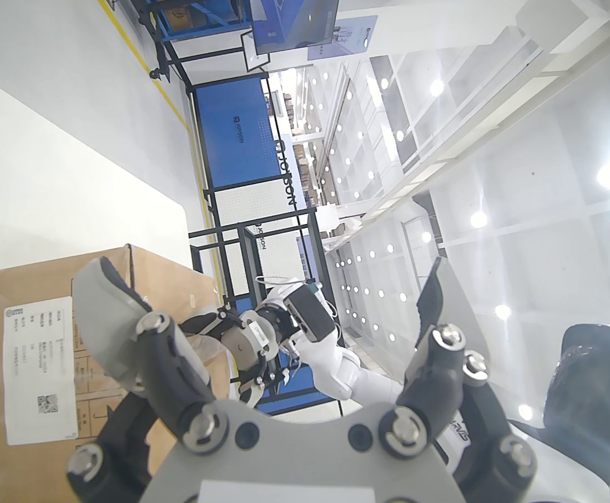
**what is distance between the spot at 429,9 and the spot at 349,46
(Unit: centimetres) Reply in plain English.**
The spot at 349,46 lies at a distance from the spot at 429,9 of about 98.3 cm.

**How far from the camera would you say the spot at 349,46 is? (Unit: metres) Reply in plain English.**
The spot at 349,46 has a depth from the camera of 3.182 m.

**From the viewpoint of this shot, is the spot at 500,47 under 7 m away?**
yep

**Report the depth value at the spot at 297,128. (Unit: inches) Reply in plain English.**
The estimated depth of the spot at 297,128 from the camera is 240.7 in.

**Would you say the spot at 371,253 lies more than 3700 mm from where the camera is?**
yep

